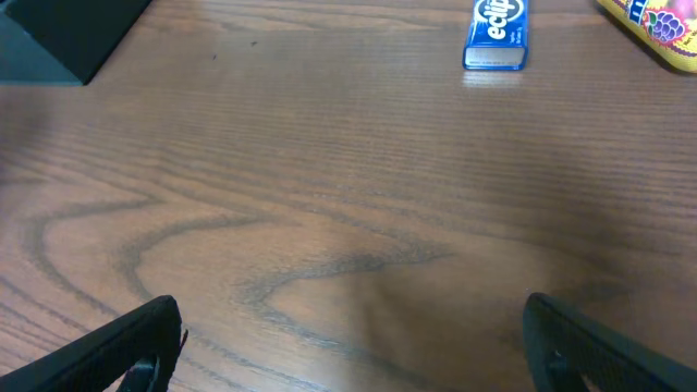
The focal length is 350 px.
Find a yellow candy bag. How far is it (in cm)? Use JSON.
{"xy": [659, 20], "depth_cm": 20.2}
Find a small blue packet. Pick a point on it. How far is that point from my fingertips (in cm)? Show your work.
Where the fingertips would meet: pixel (344, 324), depth ≈ 9.5 cm
Small blue packet: pixel (497, 39), depth ≈ 22.4 cm
Forward = object depth − fingertip depth = 22.4 − 9.5 = 12.9 cm
Right of the fingertips ≈ 9.7 cm
Down from the fingertips ≈ -13.4 cm
Straight-line distance = √(forward² + right² + down²) = √(12.9² + 9.7² + (-13.4)²) = 21.0 cm
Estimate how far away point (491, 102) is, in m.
0.23
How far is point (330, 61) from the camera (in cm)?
27.9
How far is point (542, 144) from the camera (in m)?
0.20
